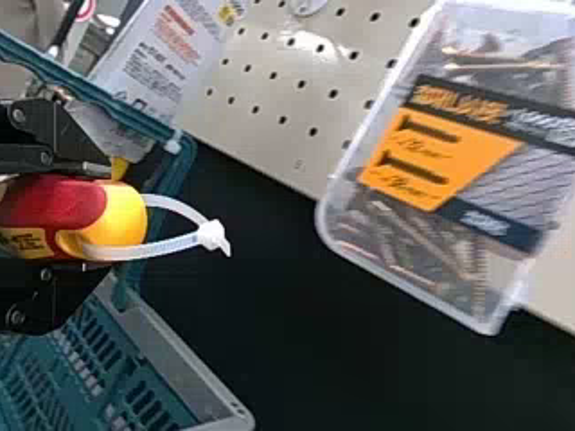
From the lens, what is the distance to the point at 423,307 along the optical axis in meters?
0.22

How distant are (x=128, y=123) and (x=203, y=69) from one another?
71mm

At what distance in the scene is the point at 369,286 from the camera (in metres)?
0.23

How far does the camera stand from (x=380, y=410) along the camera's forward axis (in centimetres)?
21.6

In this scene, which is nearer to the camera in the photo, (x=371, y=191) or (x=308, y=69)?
(x=371, y=191)

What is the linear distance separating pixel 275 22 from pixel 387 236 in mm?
247

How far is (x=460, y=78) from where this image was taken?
5.06 inches

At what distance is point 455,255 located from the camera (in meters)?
0.11

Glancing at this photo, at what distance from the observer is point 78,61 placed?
1.154 ft

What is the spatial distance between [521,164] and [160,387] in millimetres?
210

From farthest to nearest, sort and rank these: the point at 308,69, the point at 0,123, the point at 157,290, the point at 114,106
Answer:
1. the point at 157,290
2. the point at 308,69
3. the point at 114,106
4. the point at 0,123

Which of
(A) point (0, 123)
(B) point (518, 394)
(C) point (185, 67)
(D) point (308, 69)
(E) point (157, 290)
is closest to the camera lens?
(A) point (0, 123)

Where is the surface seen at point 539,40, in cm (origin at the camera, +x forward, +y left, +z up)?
(12.3, -7.8, 5.4)

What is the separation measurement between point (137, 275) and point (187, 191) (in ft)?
0.31

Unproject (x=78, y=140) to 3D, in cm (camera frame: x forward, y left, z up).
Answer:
(12.5, 6.9, 2.5)

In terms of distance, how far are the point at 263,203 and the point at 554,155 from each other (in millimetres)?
197

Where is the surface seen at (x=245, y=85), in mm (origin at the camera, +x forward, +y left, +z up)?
(308, 34, 104)

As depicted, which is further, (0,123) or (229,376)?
(229,376)

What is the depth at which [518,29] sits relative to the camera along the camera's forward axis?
0.13 metres

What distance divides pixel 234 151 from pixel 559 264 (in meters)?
0.21

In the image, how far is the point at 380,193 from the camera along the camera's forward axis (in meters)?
0.13

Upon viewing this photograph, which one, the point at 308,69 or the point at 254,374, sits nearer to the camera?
the point at 254,374

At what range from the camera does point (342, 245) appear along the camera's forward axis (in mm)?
130
